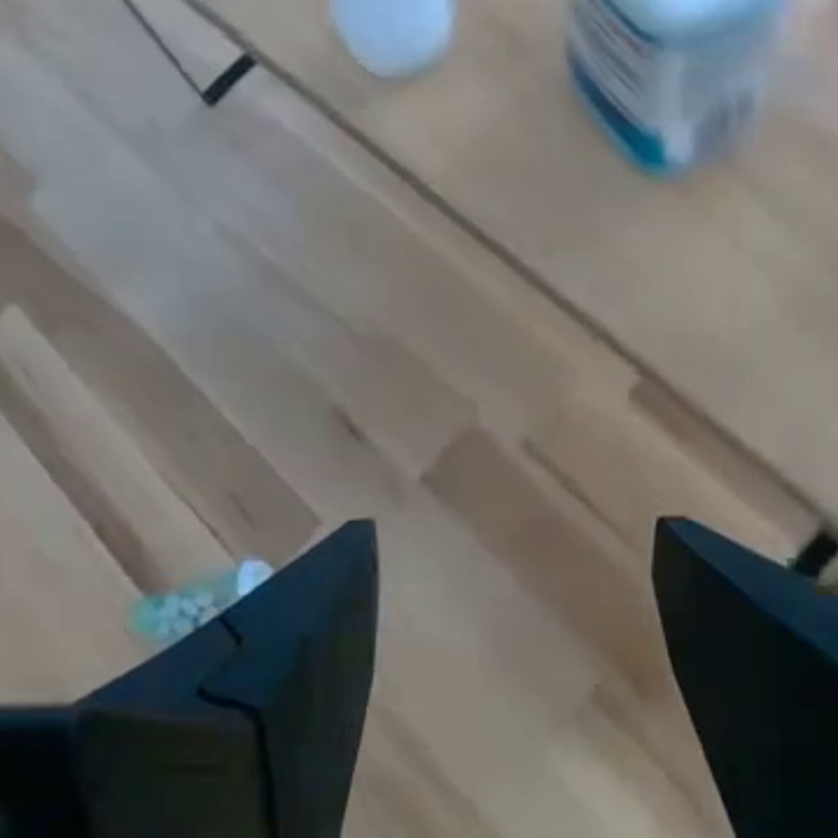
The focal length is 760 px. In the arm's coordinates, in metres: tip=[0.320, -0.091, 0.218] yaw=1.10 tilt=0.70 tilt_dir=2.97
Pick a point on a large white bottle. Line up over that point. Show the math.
Large white bottle: at (666, 52)
Going straight down, the gripper lands at: (610, 621)
Offset right in the image ≈ 0.028 m
Offset up in the image ≈ 0.108 m
Image right, in the arm's axes = (cos(yaw), sin(yaw)) = (cos(1.10), sin(1.10)) = (0.454, 0.891)
Image up, in the arm's axes = (-sin(yaw), cos(yaw)) = (-0.891, 0.454)
Move = offset right · image right + offset up · image up = 0.028 · (0.454, 0.891) + 0.108 · (-0.891, 0.454) = (-0.084, 0.074) m
Target = tip + move = (0.320, -0.091) + (-0.084, 0.074) = (0.236, -0.017) m
Distance to move = √((-0.084)² + 0.074²) = 0.112 m
Lined up before the move (within 0.02 m)? 0.112 ≥ 0.02, so no
